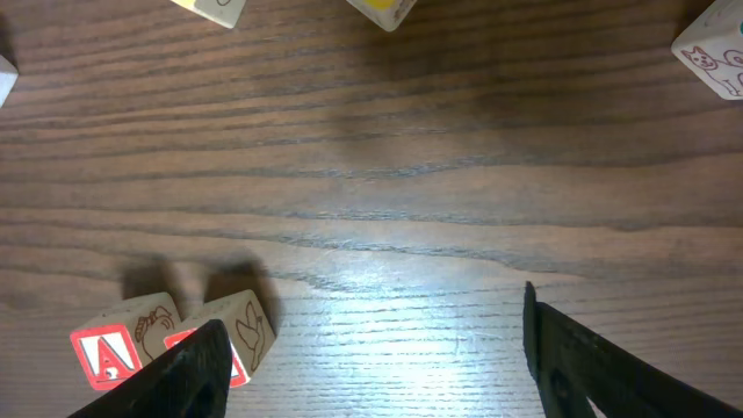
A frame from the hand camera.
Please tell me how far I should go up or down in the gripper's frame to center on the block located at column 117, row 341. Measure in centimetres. 4.8 centimetres down.
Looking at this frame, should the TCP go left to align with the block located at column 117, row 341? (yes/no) Yes.
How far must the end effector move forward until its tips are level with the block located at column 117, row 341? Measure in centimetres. Approximately 5.0 centimetres.
